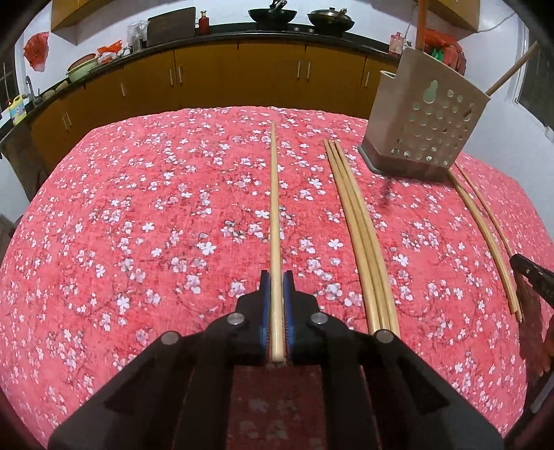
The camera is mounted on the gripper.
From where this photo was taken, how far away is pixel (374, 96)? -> About 1090 millimeters.
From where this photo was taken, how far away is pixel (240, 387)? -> About 88 millimeters.
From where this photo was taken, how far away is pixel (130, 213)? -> About 154 millimeters.
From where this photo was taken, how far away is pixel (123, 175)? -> About 185 millimeters.
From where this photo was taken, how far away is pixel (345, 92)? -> About 1091 millimeters.
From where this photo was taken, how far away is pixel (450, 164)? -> About 197 millimeters.
